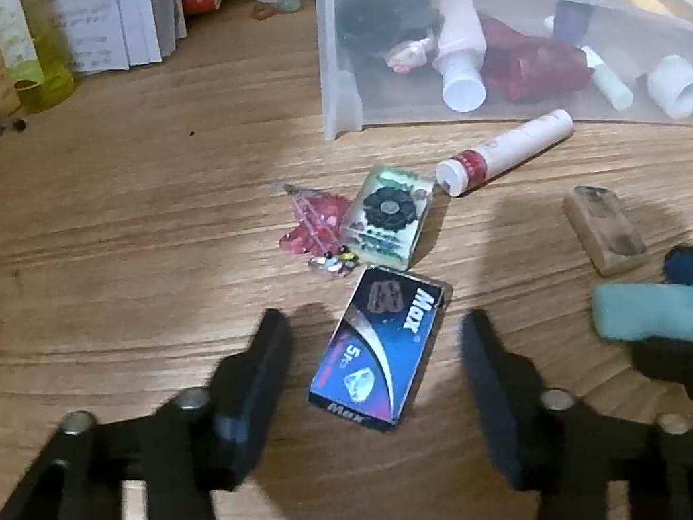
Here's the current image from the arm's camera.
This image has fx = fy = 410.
the on-screen vertical direction for getting the white tube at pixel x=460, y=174 to the yellow-green spray bottle is up
from the camera's view, the white tube is, relative to the yellow-green spray bottle, on the right.
the depth move for the yellow-green spray bottle to reach the blue box at pixel x=378, y=347, relative to the camera, is closer
